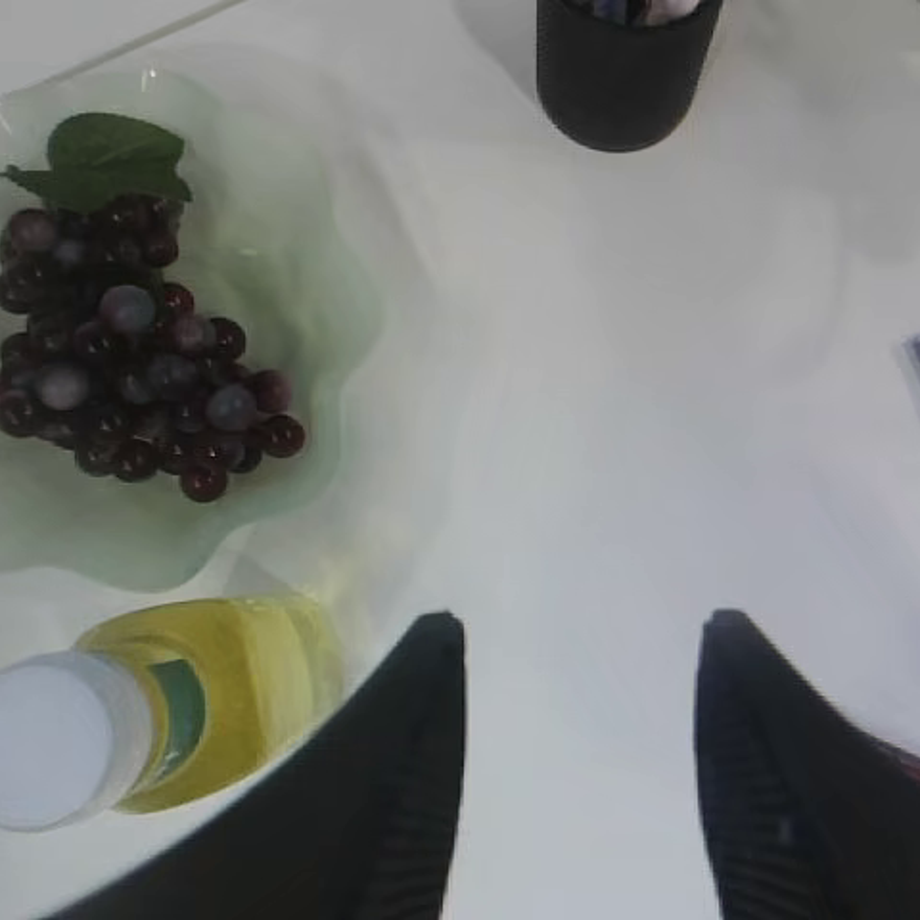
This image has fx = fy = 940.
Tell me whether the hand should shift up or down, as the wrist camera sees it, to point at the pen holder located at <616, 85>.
Up.

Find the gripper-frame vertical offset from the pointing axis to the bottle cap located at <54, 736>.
It's 7.2 centimeters down in the gripper's frame.

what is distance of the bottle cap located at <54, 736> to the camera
I'd say 22.0 centimeters.

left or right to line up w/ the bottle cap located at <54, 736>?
Should be left.

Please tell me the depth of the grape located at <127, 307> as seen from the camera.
Around 35.7 centimeters.

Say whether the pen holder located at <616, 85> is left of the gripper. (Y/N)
N

